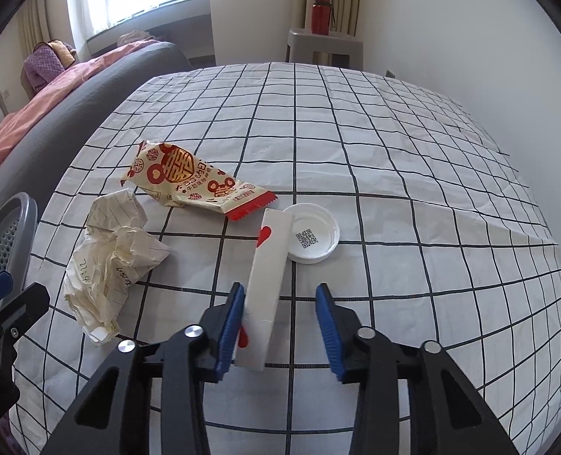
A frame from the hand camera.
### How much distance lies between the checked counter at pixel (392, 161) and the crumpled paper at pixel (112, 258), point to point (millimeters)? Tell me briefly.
roughly 237 mm

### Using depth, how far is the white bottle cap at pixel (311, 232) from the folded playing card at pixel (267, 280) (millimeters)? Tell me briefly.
53 mm

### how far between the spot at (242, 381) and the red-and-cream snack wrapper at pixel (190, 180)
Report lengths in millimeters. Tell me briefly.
About 138 mm apart.

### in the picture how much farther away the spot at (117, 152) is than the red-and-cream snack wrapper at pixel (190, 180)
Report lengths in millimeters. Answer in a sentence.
The gap is 49 mm.

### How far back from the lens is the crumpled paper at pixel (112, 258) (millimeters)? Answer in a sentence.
That's 104 mm.

